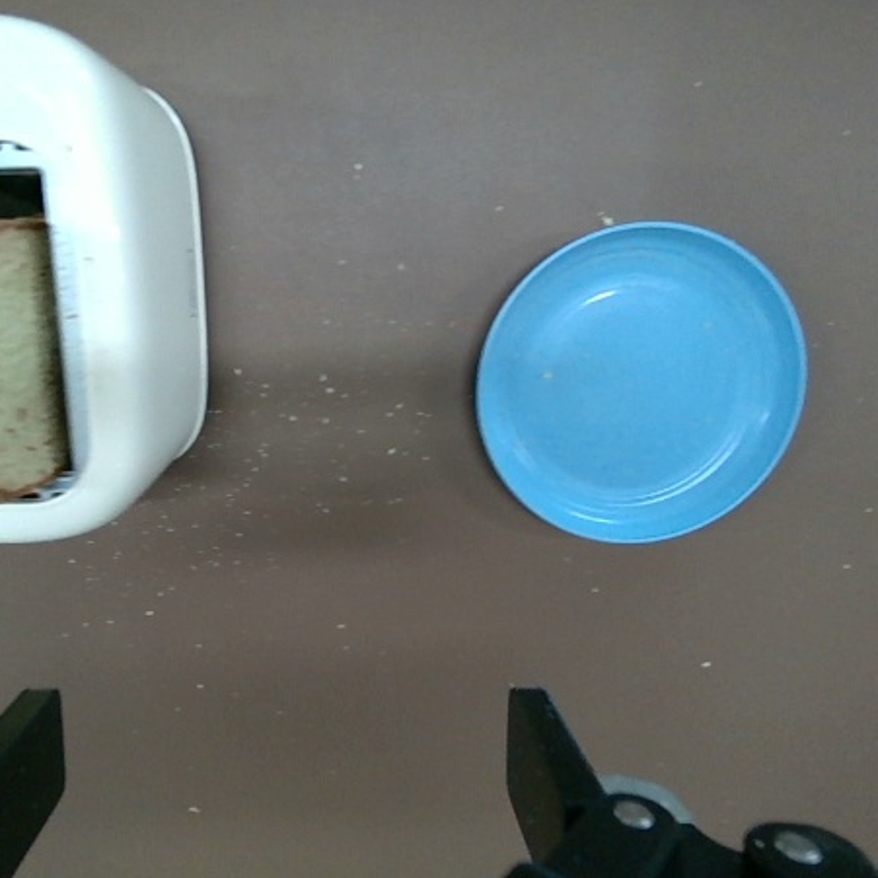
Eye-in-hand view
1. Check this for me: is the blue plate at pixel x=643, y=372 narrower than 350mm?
Yep.
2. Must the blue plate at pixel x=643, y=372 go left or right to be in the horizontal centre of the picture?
Left.
